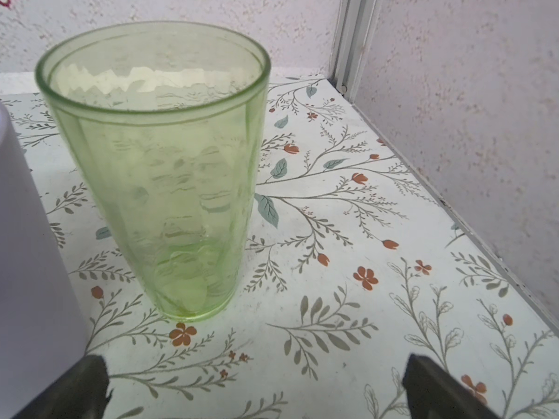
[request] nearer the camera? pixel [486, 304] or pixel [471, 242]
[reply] pixel [486, 304]
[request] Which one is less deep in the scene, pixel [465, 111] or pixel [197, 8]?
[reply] pixel [465, 111]
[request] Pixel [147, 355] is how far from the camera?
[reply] roughly 17.5 cm
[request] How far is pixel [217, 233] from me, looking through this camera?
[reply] roughly 13.6 cm
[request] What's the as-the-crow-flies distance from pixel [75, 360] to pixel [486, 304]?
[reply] roughly 25.7 cm
